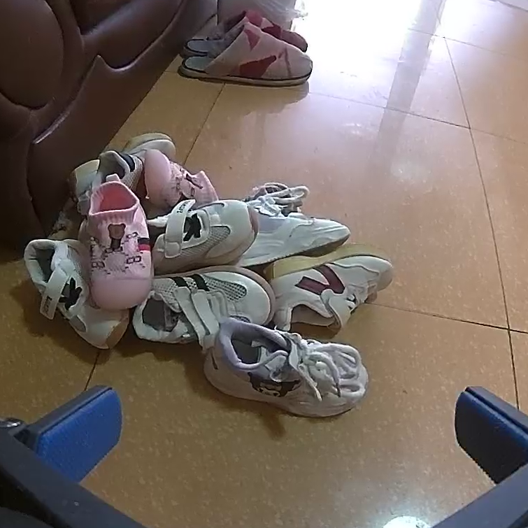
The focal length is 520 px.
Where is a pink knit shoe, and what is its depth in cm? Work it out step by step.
Pixel: (117, 247)
Endpoints: (87, 248), (148, 241)
Span in pixels = √((148 − 87)² + (248 − 241)²) = 61 px
Actual span ≈ 6.2 cm
Distance from the camera = focal length × actual span / span in pixels = 520 × 6.2 / 61 = 52.9 cm
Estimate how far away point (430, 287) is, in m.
0.666
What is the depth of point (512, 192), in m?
0.833
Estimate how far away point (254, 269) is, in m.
0.580
